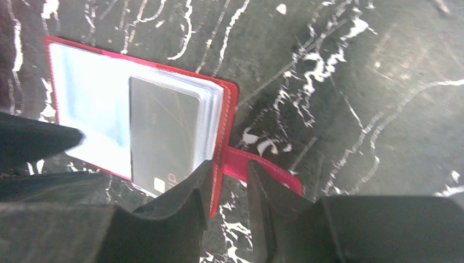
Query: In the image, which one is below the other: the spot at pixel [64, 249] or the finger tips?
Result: the spot at pixel [64, 249]
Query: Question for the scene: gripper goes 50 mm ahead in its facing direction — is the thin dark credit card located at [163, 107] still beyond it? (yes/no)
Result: no
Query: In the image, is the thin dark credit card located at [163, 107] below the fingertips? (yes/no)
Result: no
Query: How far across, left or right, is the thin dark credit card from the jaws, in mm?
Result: 40 mm left
